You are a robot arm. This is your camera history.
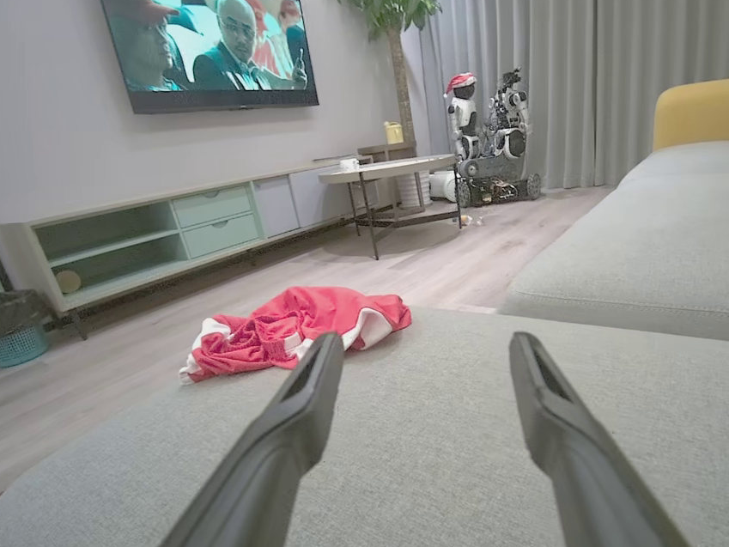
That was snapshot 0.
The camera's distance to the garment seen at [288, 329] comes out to two feet.
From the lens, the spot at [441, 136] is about fourteen feet away.
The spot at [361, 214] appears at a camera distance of ten feet.
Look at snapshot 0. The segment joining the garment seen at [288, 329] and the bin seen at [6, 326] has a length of five feet.
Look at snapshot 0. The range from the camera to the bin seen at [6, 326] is five feet.
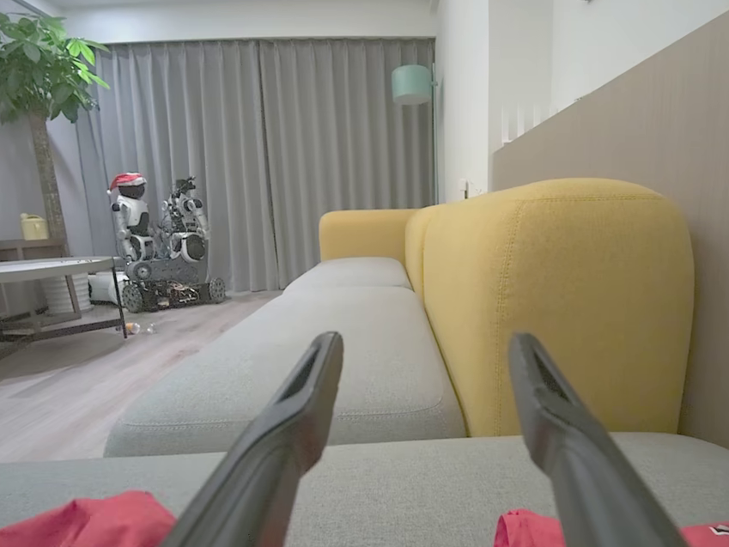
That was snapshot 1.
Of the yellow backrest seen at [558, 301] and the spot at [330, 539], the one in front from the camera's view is the spot at [330, 539].
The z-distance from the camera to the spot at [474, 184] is seven feet.
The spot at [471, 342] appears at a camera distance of two feet.
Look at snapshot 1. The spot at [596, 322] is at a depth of two feet.
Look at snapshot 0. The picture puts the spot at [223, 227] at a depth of eight feet.
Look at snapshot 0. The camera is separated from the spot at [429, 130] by fourteen feet.
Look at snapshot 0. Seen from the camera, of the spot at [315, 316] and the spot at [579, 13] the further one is the spot at [579, 13].
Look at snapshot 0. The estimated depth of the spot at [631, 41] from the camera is ten feet.
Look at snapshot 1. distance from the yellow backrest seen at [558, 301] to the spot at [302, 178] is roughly eleven feet
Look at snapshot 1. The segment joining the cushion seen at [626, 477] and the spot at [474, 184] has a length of seven feet.
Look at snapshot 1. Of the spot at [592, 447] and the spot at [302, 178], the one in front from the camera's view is the spot at [592, 447].
